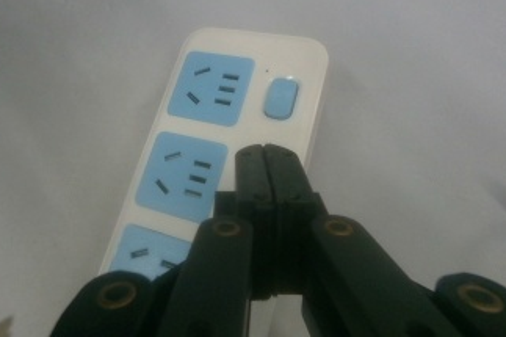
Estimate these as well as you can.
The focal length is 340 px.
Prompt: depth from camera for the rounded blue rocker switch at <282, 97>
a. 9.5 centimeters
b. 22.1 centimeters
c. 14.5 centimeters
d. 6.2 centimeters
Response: c

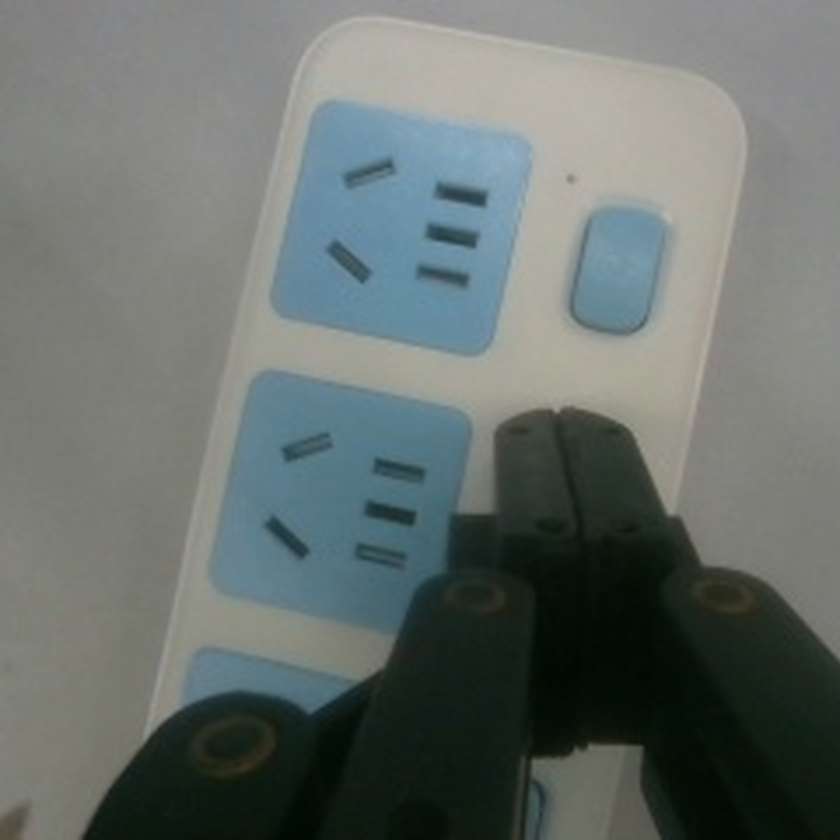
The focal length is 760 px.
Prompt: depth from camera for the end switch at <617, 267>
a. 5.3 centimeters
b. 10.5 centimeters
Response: b

